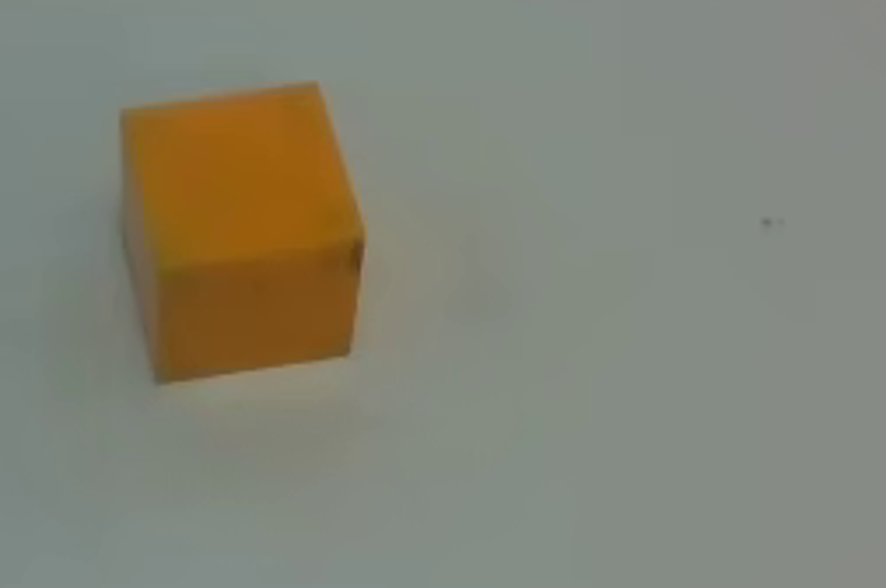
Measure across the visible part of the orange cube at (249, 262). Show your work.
True size ~ 5.5 cm
Endpoints: (224, 96), (266, 366)
Size in pixels = sqrt((266 - 224)**2 + (366 - 96)**2) = 273 px
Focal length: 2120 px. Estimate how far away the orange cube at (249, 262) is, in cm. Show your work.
Distance from the camera = focal length * true size / size in pixels = 2120 * 5.5 / 273 = 42.7 cm
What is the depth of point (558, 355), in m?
0.433
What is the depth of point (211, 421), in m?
0.424
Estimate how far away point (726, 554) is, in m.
0.405
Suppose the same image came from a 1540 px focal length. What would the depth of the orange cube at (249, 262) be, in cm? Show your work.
Distance from the camera = focal length * true size / size in pixels = 1540 * 5.5 / 273 = 31.0 cm
